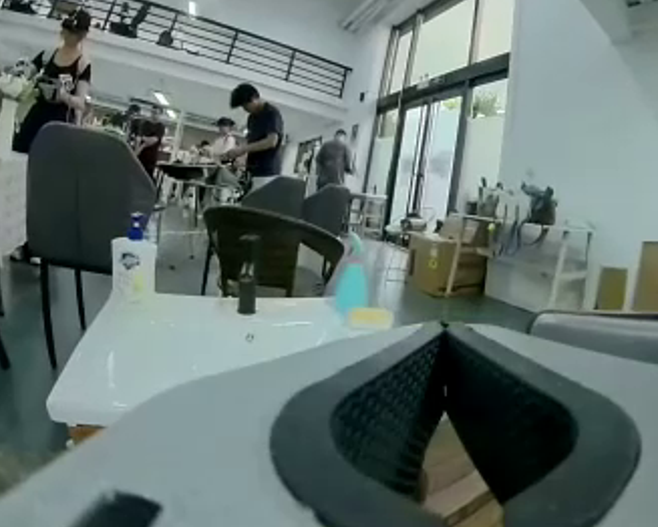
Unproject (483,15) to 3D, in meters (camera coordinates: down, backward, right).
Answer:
(-3.306, -2.773, 1.883)

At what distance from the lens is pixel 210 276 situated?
2.419 meters

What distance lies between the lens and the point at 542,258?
1.929 m

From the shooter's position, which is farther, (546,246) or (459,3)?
(459,3)

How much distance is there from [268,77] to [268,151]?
3950 millimetres

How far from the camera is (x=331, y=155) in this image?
3994 mm

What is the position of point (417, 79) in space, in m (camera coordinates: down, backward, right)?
(-2.986, -4.197, 1.304)

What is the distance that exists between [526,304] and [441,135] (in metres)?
2.663

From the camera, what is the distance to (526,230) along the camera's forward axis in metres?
1.812

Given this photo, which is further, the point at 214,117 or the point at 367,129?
the point at 214,117

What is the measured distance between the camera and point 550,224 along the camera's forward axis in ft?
4.899

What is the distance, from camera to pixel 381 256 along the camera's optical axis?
154.92 inches

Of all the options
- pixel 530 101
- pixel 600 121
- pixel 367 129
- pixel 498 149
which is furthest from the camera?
pixel 367 129

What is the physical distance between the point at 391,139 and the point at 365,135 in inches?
28.47

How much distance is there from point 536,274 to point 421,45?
437.7cm

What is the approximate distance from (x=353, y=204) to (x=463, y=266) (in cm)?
326.7

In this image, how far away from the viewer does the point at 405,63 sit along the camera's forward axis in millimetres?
4512

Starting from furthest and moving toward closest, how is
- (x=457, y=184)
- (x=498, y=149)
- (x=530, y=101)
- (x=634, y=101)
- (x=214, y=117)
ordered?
(x=214, y=117) > (x=457, y=184) > (x=498, y=149) > (x=530, y=101) > (x=634, y=101)

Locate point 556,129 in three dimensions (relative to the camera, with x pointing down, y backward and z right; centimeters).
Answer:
(-106.8, -188.4, 188.0)

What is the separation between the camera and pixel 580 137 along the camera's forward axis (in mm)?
1692

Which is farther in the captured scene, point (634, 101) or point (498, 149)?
point (498, 149)

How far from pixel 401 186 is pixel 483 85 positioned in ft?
6.739

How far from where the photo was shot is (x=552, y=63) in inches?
70.46
